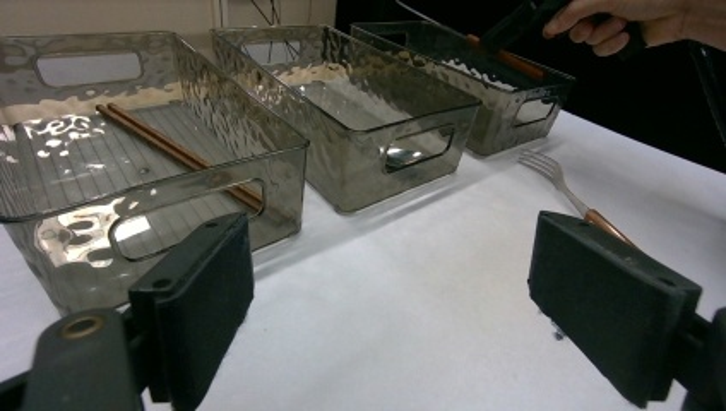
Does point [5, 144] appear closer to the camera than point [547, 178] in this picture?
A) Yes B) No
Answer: A
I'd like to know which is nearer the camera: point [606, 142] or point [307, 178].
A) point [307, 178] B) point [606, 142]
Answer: A
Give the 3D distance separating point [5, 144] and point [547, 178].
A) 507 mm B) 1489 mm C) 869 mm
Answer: A
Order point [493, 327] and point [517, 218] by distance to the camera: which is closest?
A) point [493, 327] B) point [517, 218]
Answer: A
